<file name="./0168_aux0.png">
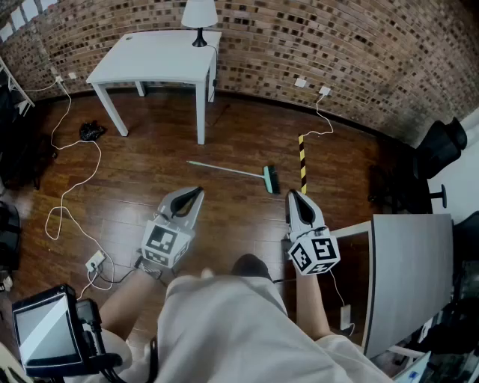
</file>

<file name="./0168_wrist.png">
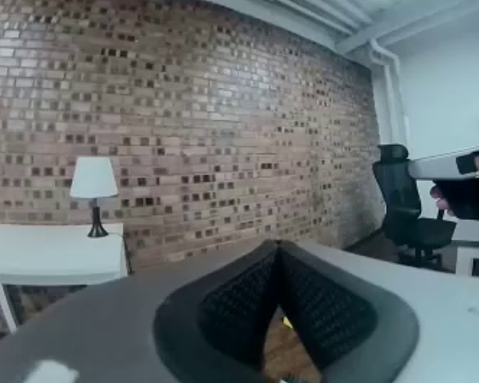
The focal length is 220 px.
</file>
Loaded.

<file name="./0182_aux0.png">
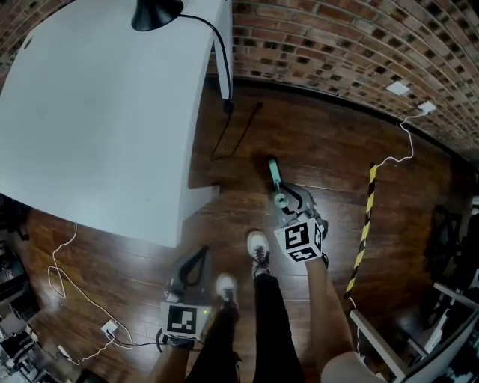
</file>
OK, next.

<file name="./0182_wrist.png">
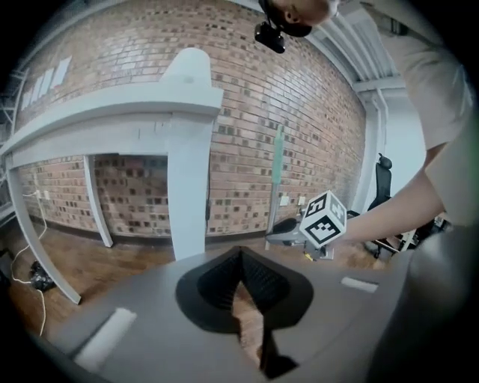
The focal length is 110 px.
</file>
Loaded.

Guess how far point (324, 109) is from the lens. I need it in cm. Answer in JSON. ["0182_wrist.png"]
{"value_cm": 90}
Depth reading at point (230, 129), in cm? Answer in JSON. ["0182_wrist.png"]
{"value_cm": 68}
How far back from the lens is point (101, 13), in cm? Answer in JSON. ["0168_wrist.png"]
{"value_cm": 101}
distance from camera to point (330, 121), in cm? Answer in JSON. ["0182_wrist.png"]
{"value_cm": 98}
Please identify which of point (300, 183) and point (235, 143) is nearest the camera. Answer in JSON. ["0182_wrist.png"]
{"value": "point (235, 143)"}
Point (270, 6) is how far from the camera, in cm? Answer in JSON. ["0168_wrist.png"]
{"value_cm": 162}
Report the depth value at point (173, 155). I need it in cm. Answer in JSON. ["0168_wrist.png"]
{"value_cm": 137}
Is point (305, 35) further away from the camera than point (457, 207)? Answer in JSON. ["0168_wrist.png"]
{"value": true}
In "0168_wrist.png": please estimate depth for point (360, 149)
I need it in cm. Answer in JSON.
{"value_cm": 241}
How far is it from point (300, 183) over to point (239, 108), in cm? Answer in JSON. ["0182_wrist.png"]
{"value_cm": 87}
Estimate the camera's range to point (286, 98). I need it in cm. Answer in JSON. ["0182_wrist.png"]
{"value_cm": 73}
